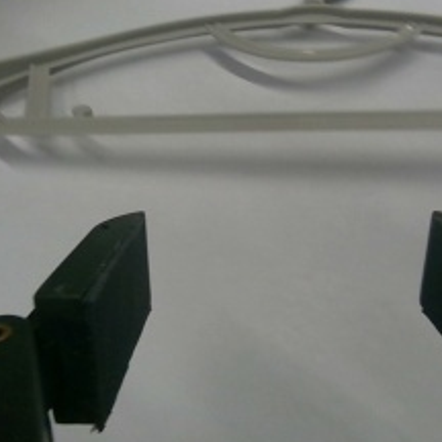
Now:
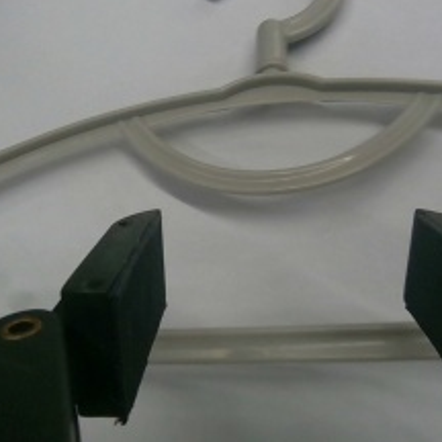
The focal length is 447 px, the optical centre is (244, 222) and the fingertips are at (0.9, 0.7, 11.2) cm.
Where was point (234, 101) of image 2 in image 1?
[287, 20]
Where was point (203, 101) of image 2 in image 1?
[266, 17]
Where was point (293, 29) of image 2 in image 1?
out of view
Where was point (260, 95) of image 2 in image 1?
[305, 17]
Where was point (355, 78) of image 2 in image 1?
[369, 9]
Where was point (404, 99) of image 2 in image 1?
[400, 24]
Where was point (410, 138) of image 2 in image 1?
[404, 42]
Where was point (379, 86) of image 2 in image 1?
[385, 15]
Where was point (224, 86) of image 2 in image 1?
[280, 9]
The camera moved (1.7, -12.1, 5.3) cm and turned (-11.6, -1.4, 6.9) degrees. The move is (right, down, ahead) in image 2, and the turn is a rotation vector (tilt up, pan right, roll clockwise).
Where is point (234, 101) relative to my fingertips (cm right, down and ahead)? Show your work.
In image 1: (287, 20)
Lens distortion: small
Without the rotation = (287, 20) rotated by (11.6, 1.4, -6.9) degrees = (271, -107)
Parallax in y = -107 − 101 = -208 px
Pixels from centre = -107 − 222 = -329 px
Depth = (focal length × move down − pixels from centre × move ahead) / parallax = (447 × (-12.1) − (-329) × 5.3) / (-208) = (-5408.7 − (-1743.7)) / (-208) = -3665 / (-208) = 17.6 cm
Right of the camera = (x − centre x) × depth / focal length = (234 − 244) × 17.6 / 447 = -0.4 cm
Down from the camera = (y − centre y) × depth / focal length = (101 − 222) × 17.6 / 447 = -4.8 cm
Offset = (right, down, depth) − fingertips = (-0.4, -4.8, 17.6) − (0.9, 0.7, 11.2) = (-1.3, -5.5, 6.4) cm
Would closing now pinch that exact spot? no
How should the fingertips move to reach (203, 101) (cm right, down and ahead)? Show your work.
In image 1: (266, 17)
Lens distortion: small
Without the rotation = (266, 17) rotated by (11.6, 1.4, -6.9) degrees = (247, -108)
Parallax in y = -108 − 101 = -209 px
Pixels from centre = -108 − 222 = -330 px
Depth = (focal length × move down − pixels from centre × move ahead) / parallax = (447 × (-12.1) − (-330) × 5.3) / (-209) = (-5408.7 − (-1749)) / (-209) = -3659.7 / (-209) = 17.5 cm
Right of the camera = (x − centre x) × depth / focal length = (203 − 244) × 17.5 / 447 = -1.6 cm
Down from the camera = (y − centre y) × depth / focal length = (101 − 222) × 17.5 / 447 = -4.7 cm
Offset = (right, down, depth) − fingertips = (-1.6, -4.7, 17.5) − (0.9, 0.7, 11.2) = (-2.5, -5.4, 6.3) cm
Would closing now pinch that exact spot? no
